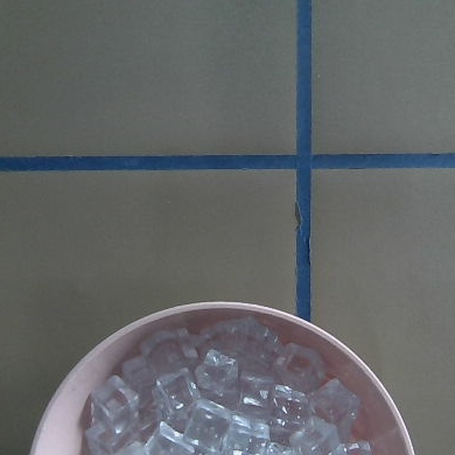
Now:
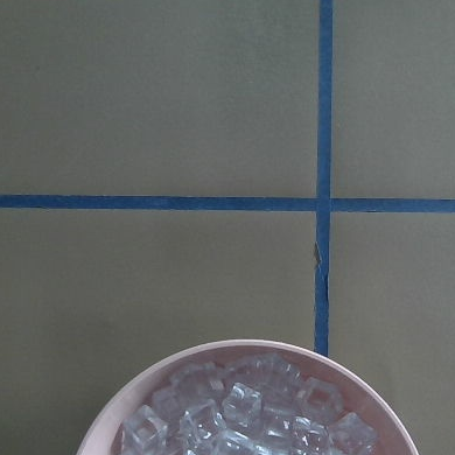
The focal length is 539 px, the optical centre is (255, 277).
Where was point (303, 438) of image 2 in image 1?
[283, 406]
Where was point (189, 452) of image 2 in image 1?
[162, 423]
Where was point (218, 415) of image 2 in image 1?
[192, 385]
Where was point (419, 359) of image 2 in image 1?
[406, 324]
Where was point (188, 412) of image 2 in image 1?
[159, 382]
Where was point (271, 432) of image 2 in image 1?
[248, 401]
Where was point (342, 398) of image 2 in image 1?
[324, 364]
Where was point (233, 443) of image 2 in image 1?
[209, 414]
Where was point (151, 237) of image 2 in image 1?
[121, 200]
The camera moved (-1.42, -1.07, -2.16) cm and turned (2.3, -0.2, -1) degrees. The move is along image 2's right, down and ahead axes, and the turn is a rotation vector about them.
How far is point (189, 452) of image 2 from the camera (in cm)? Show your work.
Match in image 1: (162, 423)
Lens distortion: small
Corrected for the turn = (162, 423) rotated by (-2.3, 0.2, 1) degrees = (160, 445)
Parallax in x = 160 - 189 = -29 px
Pixels from centre = 160 - 255 = -95 px
Depth = (focal length * move right - pixels from centre * move ahead) / parallax = (539 * (-1.42) - (-95) * (-2.16)) / (-29) = (-765.38 - 205.2) / (-29) = -970.58 / (-29) = 33.5 cm
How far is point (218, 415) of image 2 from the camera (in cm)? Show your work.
Match in image 1: (192, 385)
Lens distortion: small
Corrected for the turn = (192, 385) rotated by (-2.3, 0.2, 1) degrees = (191, 407)
Parallax in x = 191 - 218 = -27 px
Pixels from centre = 191 - 255 = -64 px
Depth = (focal length * move right - pixels from centre * move ahead) / parallax = (539 * (-1.42) - (-64) * (-2.16)) / (-27) = (-765.38 - 138.24) / (-27) = -903.62 / (-27) = 33.5 cm
